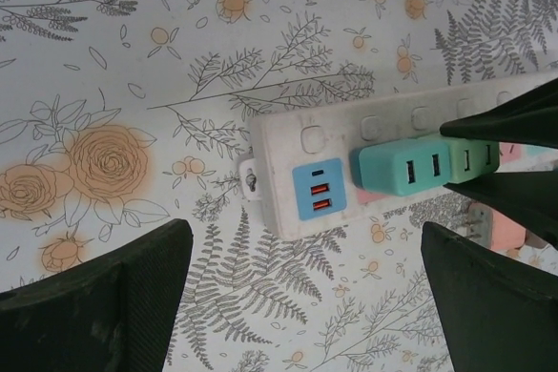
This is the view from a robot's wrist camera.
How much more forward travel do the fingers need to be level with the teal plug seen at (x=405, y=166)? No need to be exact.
5 centimeters
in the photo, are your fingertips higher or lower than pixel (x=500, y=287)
Higher
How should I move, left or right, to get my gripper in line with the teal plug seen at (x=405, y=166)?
Right
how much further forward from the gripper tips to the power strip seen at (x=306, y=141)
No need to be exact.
8 centimeters
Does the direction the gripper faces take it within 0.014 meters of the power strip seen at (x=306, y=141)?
Nope
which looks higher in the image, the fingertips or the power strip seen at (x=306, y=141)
The power strip seen at (x=306, y=141)
